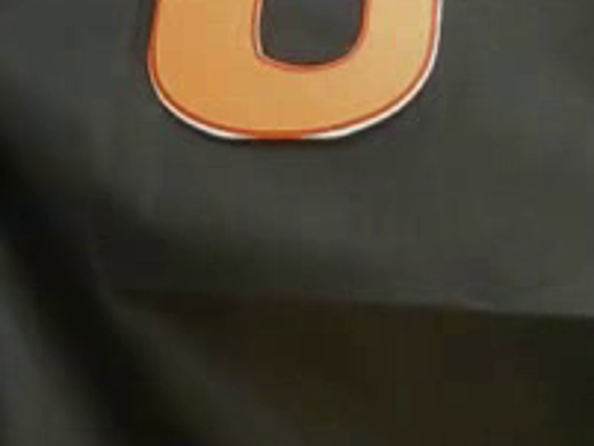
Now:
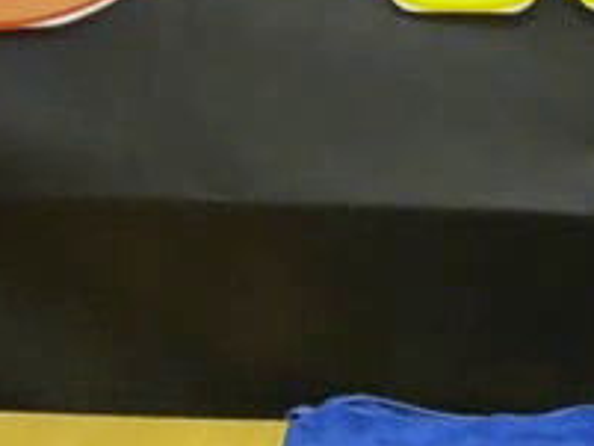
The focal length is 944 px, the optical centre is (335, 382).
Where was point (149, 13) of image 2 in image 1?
[417, 129]
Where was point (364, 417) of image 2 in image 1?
out of view
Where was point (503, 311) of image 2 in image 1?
out of view
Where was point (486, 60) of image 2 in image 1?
out of view
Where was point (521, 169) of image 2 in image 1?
out of view
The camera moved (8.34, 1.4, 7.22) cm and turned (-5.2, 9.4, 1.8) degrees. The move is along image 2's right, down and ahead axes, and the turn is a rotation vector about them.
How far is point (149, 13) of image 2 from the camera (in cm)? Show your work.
Same point in image 1: (417, 129)
Lens distortion: too large to triangulate
Depth by eye ≈ 68.4 cm
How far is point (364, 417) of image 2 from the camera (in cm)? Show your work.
Same point in image 1: out of view, so can't triangulate
Depth by eye ≈ 65.2 cm
